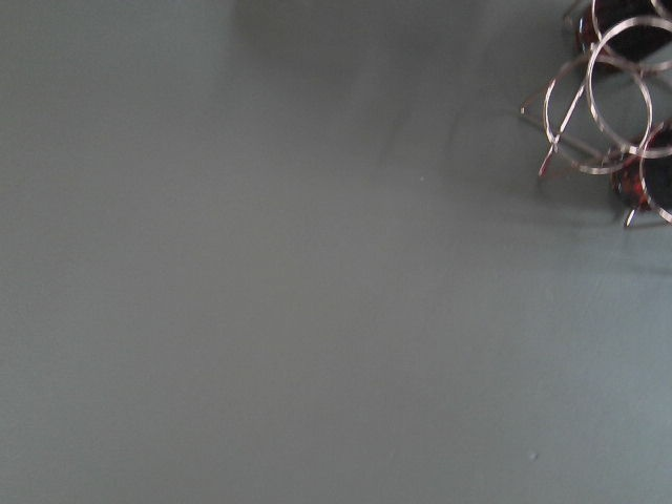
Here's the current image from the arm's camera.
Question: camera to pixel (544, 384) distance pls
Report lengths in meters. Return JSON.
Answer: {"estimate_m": 0.434}

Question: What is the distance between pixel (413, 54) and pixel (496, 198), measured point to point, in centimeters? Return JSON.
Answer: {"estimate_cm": 14.9}

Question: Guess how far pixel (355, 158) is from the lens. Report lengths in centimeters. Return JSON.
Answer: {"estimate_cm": 43.0}

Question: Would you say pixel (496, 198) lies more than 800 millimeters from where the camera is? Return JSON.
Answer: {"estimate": false}

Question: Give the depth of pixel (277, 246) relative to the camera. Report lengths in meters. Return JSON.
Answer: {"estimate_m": 0.422}

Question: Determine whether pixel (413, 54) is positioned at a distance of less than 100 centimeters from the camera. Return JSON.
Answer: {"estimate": true}

